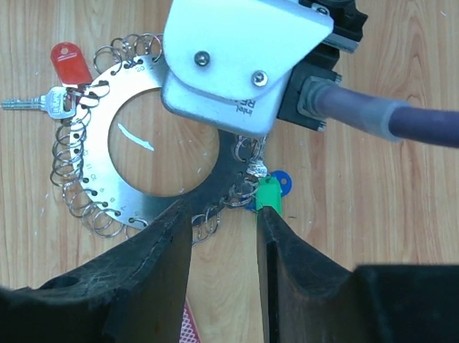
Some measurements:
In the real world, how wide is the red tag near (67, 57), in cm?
Probably around 2.3 cm.

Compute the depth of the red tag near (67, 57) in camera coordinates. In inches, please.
The camera is 11.6 in from the red tag near (67, 57).

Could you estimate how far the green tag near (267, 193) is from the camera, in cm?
Close to 32.1 cm.

